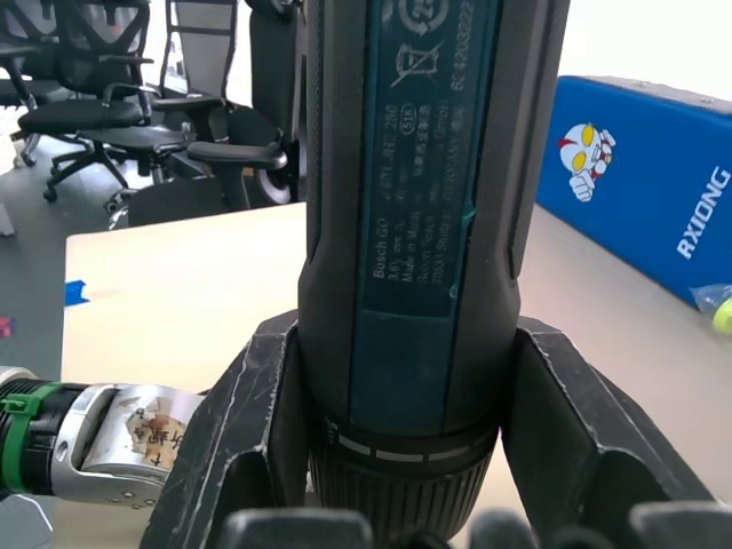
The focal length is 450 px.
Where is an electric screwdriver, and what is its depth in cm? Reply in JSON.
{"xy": [430, 92], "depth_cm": 5.6}
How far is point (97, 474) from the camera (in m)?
0.215
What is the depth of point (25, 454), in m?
0.211
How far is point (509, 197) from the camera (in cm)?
6.1
